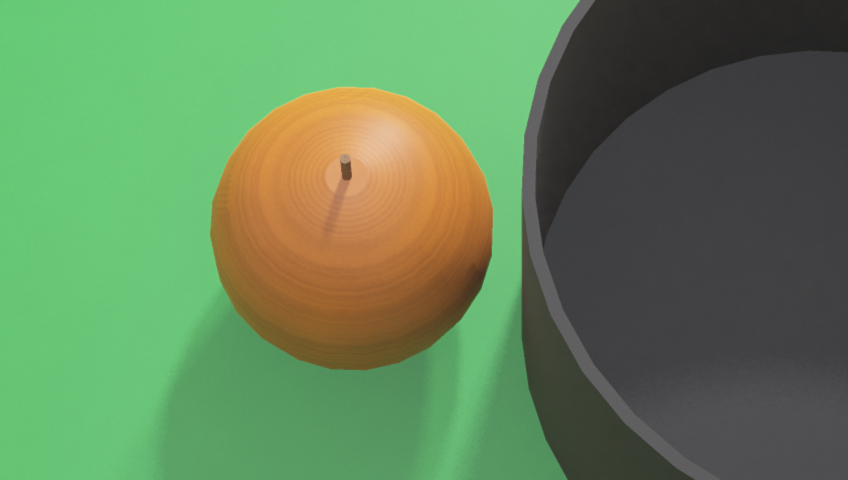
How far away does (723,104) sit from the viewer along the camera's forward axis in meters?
0.638

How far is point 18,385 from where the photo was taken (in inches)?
24.19

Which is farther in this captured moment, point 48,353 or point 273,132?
point 48,353

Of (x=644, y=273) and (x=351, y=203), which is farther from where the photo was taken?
(x=644, y=273)

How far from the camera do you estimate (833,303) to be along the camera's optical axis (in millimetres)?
616

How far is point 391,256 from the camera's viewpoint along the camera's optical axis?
1.843 ft

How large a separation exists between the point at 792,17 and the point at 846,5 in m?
0.015

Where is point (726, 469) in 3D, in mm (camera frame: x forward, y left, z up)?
(599, -77, -59)

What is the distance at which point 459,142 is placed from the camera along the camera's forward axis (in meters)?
0.586

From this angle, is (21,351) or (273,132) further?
(21,351)

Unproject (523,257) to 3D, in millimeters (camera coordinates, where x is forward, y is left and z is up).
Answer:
(555, -24, -4)

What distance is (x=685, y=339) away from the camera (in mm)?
613

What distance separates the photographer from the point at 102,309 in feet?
2.041

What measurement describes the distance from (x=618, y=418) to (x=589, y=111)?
0.384ft

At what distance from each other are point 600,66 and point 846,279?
91mm

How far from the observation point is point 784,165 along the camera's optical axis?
63.1 centimetres

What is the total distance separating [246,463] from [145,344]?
0.140 ft

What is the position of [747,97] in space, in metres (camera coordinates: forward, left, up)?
(0.639, -0.088, 0.039)

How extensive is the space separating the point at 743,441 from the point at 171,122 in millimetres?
177

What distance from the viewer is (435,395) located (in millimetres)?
612

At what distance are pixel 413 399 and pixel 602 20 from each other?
0.115 metres
